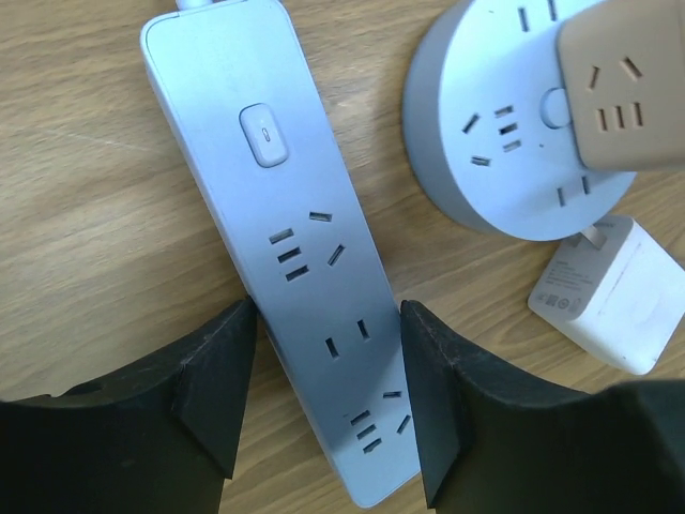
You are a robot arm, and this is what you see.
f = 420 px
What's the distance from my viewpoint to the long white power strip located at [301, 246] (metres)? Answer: Approximately 0.132 m.
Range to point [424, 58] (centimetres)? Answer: Approximately 15.2 cm.
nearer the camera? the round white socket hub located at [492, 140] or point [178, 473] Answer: Point [178, 473].
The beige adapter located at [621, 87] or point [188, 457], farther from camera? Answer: The beige adapter located at [621, 87].
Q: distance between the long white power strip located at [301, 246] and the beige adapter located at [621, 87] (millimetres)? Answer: Approximately 113 mm.
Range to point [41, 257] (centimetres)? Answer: Approximately 13.5 cm.
